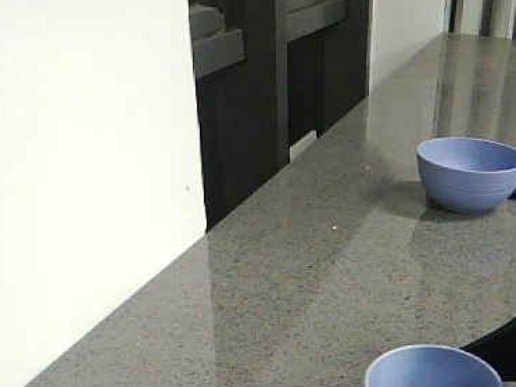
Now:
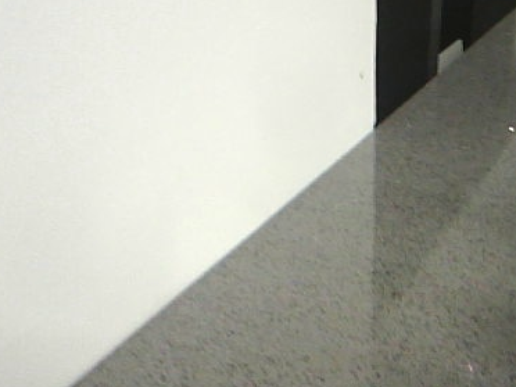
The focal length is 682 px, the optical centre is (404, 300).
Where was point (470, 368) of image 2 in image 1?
out of view
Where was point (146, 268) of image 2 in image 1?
out of view
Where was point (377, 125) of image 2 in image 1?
[209, 230]
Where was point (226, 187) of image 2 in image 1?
[45, 305]
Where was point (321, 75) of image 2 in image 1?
[143, 193]
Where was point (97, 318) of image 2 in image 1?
out of view
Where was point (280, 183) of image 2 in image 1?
[105, 294]
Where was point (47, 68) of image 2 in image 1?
out of view
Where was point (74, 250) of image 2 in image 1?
out of view
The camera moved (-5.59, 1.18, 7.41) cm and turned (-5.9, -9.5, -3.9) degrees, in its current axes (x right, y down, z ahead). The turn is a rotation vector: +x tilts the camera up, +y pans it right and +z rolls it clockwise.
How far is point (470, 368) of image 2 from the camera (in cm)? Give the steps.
Match in image 1: out of view, so can't triangulate
Estimated depth ≈ 42.6 cm
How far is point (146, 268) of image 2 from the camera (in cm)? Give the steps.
Match in image 1: out of view, so can't triangulate
Estimated depth ≈ 42.7 cm
